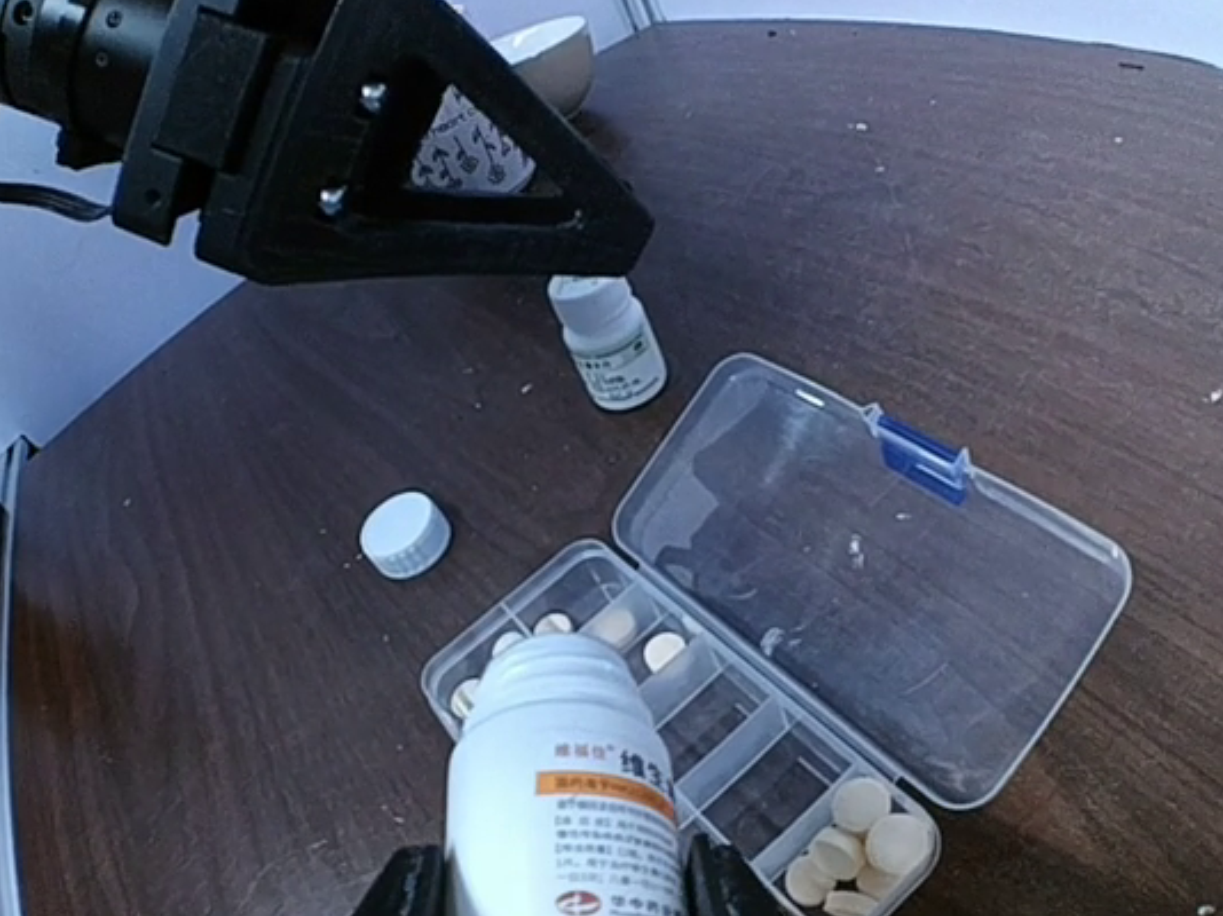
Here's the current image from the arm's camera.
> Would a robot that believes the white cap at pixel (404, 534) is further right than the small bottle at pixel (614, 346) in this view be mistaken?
yes
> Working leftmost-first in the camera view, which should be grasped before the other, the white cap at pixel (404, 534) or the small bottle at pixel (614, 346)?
the white cap
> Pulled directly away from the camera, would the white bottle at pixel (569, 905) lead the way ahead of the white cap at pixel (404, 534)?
no
